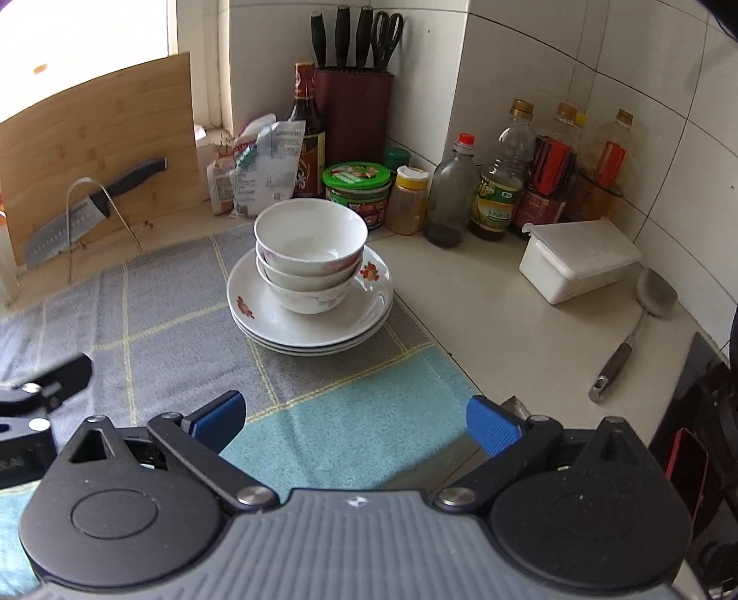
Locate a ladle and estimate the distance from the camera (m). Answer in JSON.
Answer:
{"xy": [641, 318], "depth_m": 0.436}

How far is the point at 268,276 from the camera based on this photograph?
32.3 cm

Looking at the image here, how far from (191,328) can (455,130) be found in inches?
17.34

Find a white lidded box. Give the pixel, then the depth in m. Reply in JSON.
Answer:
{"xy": [576, 262], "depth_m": 0.389}

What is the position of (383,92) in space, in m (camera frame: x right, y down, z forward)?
(0.038, -0.360, 0.468)

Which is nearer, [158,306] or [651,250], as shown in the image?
[158,306]

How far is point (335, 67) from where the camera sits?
0.457 meters

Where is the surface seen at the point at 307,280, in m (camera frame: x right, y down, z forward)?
(-0.048, -0.032, 0.312)

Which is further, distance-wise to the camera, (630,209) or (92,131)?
(630,209)

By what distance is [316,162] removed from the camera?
506mm

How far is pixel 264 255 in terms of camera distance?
1.015 ft

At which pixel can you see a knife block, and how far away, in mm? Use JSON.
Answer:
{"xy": [352, 110], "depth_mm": 476}

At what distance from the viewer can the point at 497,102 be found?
409 mm

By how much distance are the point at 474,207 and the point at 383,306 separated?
0.272 metres

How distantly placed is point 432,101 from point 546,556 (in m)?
0.535

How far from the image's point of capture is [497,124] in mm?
433

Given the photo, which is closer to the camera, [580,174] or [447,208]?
[447,208]

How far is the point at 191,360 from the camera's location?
333 millimetres

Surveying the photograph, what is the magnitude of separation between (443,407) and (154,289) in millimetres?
386

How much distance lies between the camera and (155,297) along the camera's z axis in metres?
0.391
